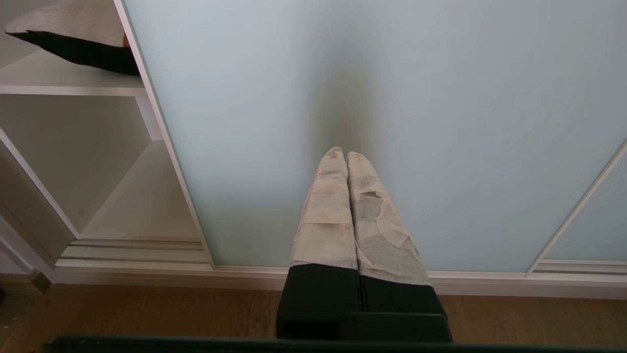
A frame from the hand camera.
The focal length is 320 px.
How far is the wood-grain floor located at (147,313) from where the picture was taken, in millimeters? 820 millimeters
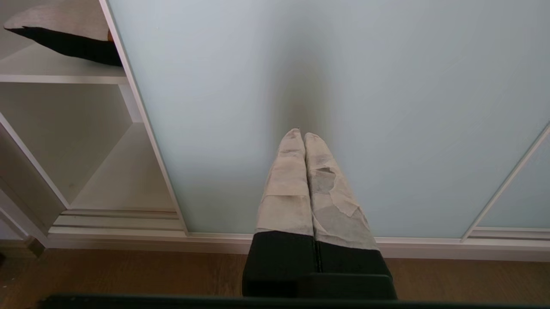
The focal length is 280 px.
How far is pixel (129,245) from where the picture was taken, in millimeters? 851 millimeters
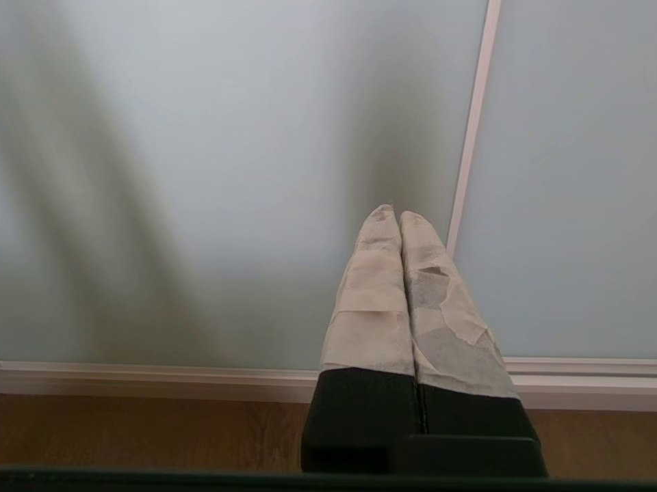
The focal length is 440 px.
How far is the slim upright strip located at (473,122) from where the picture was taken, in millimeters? 494 millimeters
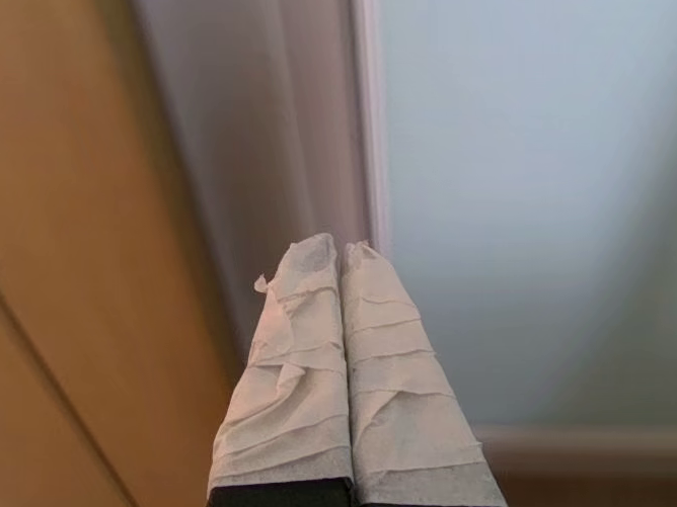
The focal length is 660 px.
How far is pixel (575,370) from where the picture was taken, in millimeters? 741 millimeters
